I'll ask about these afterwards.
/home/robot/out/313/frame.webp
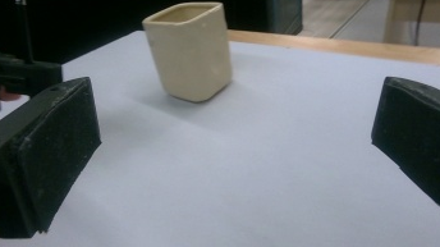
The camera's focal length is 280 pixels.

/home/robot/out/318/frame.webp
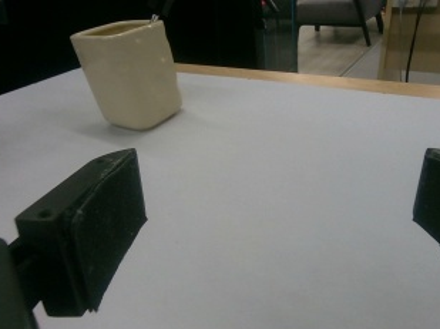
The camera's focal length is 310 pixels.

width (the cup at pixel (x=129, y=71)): 98 mm
